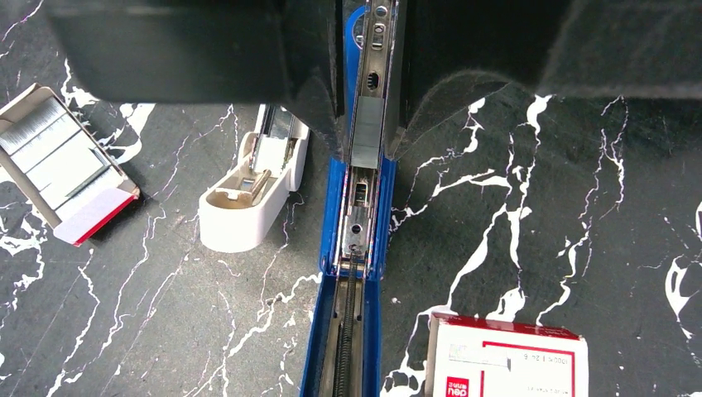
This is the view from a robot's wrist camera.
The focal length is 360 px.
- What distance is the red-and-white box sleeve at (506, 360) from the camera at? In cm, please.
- Looks like 15.9 centimetres.
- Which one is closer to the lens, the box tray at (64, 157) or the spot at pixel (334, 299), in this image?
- The spot at pixel (334, 299), I think.
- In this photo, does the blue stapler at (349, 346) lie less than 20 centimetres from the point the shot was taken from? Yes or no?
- yes
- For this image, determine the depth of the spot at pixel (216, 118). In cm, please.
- Somewhere near 19.4 centimetres.
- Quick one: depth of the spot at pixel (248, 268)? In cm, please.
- The depth is 17.9 centimetres.
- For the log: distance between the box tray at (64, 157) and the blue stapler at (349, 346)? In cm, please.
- 17.1 centimetres
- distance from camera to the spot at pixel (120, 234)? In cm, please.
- It's 18.0 centimetres away.
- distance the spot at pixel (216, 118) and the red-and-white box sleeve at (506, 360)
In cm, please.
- About 18.6 centimetres.
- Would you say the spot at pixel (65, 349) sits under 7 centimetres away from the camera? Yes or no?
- no
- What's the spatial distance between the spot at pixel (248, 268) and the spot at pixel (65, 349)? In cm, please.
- Around 9.3 centimetres.
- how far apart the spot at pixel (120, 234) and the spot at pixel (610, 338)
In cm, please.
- Around 25.1 centimetres.
